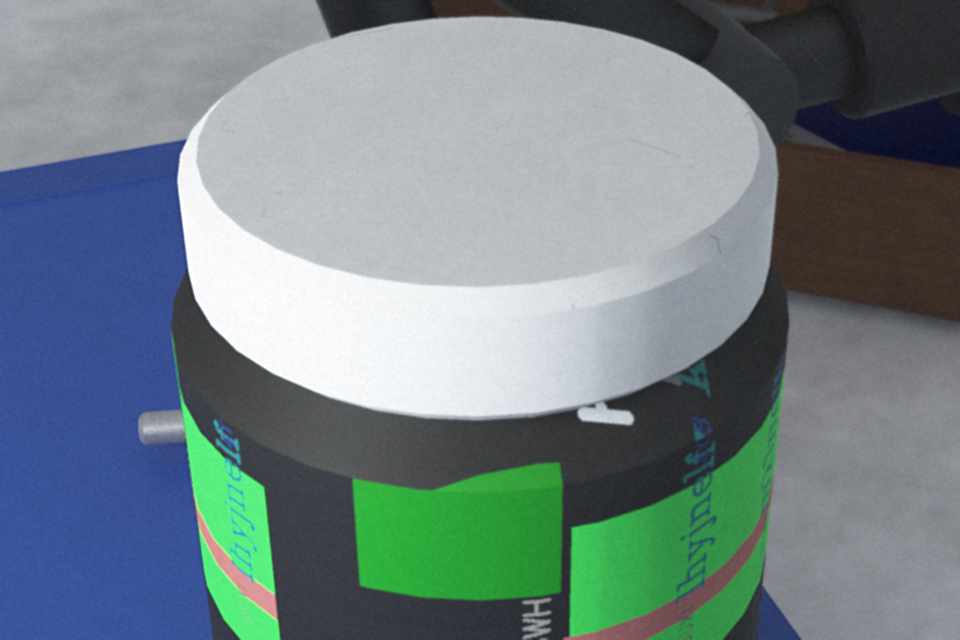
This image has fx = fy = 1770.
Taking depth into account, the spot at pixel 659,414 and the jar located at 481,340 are one inch apart.
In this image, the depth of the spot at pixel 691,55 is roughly thirty-four inches.
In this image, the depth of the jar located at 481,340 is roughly six inches.
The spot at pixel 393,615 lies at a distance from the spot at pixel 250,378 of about one inch.
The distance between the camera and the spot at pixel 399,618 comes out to seven inches.
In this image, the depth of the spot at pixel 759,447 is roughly seven inches.
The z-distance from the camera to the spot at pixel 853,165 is forty-nine inches.
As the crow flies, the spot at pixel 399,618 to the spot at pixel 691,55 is twenty-eight inches.
